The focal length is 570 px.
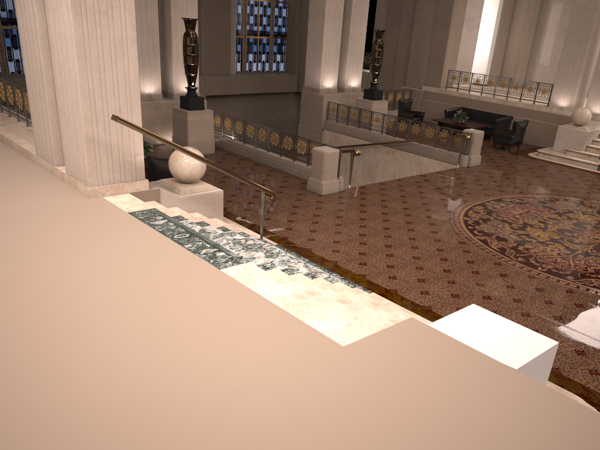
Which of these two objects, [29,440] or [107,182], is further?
[107,182]

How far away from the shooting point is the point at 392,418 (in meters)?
3.20

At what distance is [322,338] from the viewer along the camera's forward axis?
4013 millimetres

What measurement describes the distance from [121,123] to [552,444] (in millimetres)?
5037

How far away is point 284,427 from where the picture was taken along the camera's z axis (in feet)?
10.1

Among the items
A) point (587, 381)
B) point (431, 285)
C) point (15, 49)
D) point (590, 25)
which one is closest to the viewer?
point (587, 381)

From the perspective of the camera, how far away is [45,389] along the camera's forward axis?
10.7 feet

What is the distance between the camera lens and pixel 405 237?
8.92 metres

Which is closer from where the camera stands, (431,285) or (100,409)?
(100,409)

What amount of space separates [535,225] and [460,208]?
136cm

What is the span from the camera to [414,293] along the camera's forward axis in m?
7.04

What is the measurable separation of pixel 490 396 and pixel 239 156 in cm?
1051

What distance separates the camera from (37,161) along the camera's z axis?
787 cm

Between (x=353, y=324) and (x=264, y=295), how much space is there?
2.64ft

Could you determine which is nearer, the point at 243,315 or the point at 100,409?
the point at 100,409

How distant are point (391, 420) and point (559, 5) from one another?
22613mm

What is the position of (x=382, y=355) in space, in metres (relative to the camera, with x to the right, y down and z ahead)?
(0.57, 0.90, 3.84)

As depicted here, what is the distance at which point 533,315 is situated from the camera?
6.67m

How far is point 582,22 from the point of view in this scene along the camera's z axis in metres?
15.8

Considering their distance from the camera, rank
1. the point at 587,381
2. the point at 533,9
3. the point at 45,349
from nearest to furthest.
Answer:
the point at 45,349
the point at 587,381
the point at 533,9

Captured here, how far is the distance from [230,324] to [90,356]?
0.98 m

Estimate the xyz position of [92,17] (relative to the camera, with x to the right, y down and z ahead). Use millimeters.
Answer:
(-2142, -2128, 6198)

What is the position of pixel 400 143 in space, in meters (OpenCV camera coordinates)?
(2.63, -2.11, 15.18)
